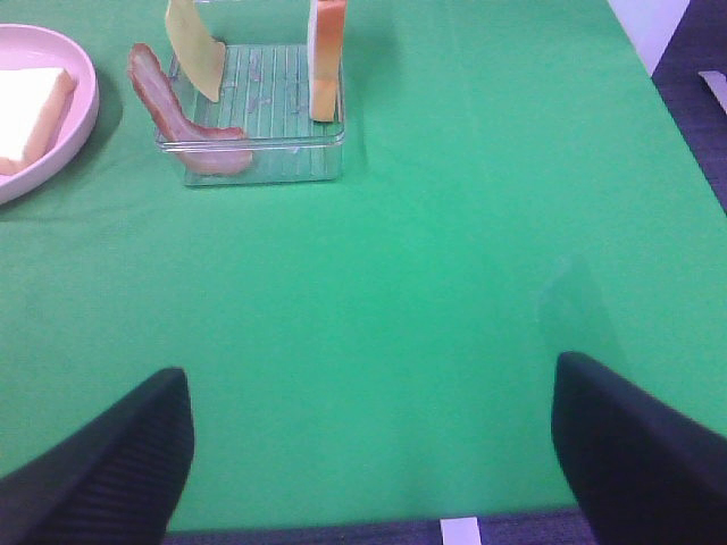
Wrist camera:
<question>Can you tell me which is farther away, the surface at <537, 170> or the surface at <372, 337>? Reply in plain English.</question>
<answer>The surface at <537, 170> lies farther out.</answer>
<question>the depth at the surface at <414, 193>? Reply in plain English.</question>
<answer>43.4 cm, roughly.</answer>
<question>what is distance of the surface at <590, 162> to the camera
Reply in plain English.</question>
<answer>It's about 45.2 cm away.</answer>
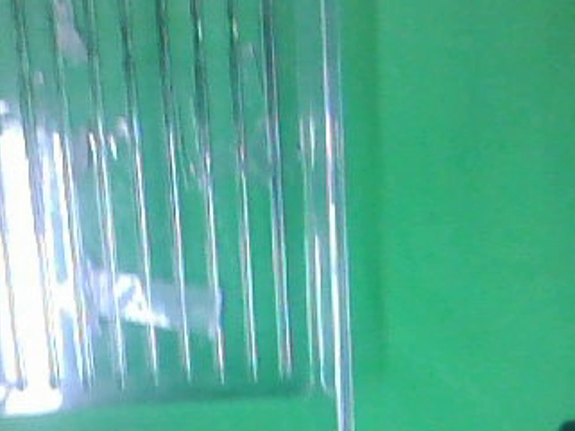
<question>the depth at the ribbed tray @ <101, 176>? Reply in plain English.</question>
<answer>29.1 cm, roughly.</answer>
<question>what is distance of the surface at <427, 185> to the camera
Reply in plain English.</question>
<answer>It's about 29.8 cm away.</answer>
